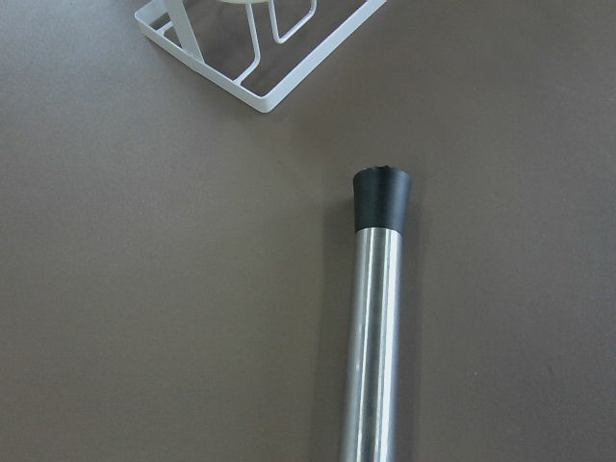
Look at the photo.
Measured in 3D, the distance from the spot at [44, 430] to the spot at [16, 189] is 6.0 inches.
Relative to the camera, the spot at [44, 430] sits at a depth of 8.7 inches.
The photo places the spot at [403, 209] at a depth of 9.3 inches.
